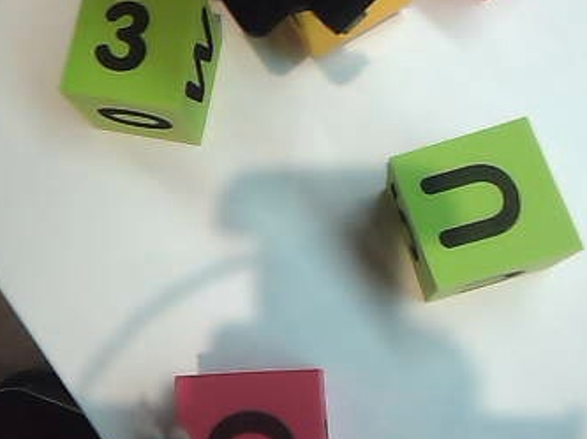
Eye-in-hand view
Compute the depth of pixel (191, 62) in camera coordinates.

The depth is 31.0 centimeters.

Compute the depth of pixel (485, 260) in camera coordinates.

The depth is 28.5 centimeters.

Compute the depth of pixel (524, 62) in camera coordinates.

The depth is 34.9 centimeters.

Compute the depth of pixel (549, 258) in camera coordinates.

The depth is 28.4 centimeters.

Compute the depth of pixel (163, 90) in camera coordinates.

The depth is 30.4 centimeters.

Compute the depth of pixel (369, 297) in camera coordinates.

The depth is 33.5 centimeters.

